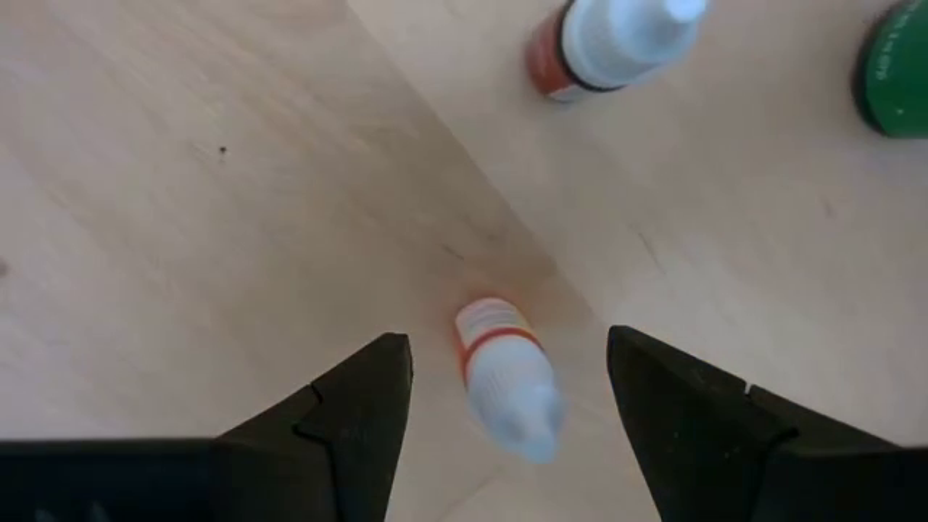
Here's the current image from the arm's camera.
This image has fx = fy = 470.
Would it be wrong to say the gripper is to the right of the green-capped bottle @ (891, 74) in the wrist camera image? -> yes
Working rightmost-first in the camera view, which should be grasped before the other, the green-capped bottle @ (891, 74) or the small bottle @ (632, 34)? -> the green-capped bottle
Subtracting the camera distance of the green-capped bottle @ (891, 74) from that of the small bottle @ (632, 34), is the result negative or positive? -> negative
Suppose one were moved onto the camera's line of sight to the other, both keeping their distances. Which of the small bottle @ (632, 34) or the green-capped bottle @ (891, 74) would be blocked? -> the green-capped bottle
